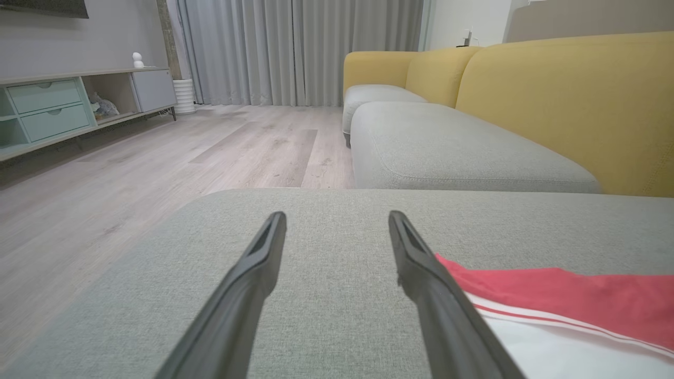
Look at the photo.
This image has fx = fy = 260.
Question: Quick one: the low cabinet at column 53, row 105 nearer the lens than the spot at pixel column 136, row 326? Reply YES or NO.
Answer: NO

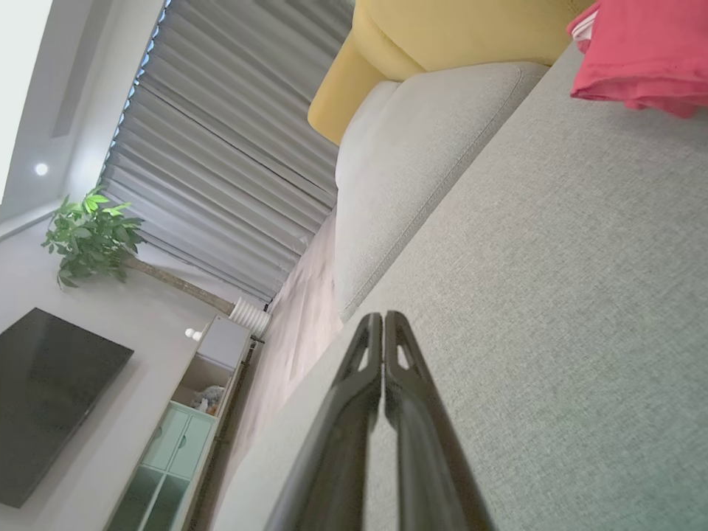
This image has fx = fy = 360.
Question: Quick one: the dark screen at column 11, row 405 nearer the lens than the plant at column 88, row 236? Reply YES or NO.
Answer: YES

